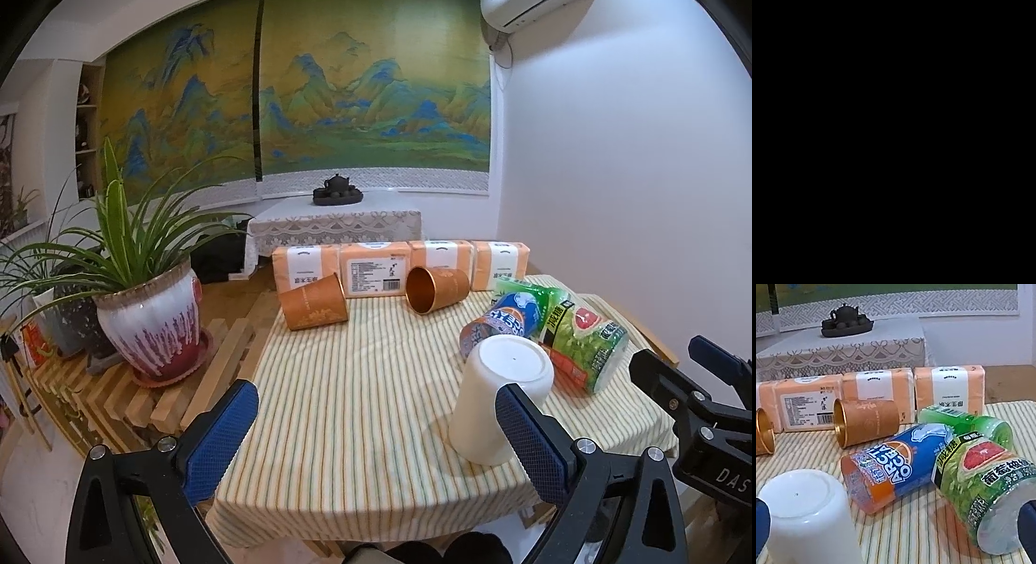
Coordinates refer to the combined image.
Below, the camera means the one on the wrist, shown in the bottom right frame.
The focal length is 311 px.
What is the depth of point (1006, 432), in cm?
35.2
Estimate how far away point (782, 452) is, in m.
0.46
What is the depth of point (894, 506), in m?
0.33
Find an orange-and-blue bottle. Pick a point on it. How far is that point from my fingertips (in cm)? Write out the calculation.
Where the fingertips would meet: pixel (895, 497), depth ≈ 12.9 cm
Orange-and-blue bottle: pixel (891, 466), depth ≈ 30.6 cm
Ahead = object depth - fingertip depth = 30.6 - 12.9 = 17.7 cm
Right of the fingertips ≈ -0.2 cm
Down from the fingertips ≈ 1.8 cm
Straight-line distance = sqrt(ahead^2 + right^2 + down^2) = sqrt(17.7^2 + (-0.2)^2 + 1.8^2) = 17.8 cm
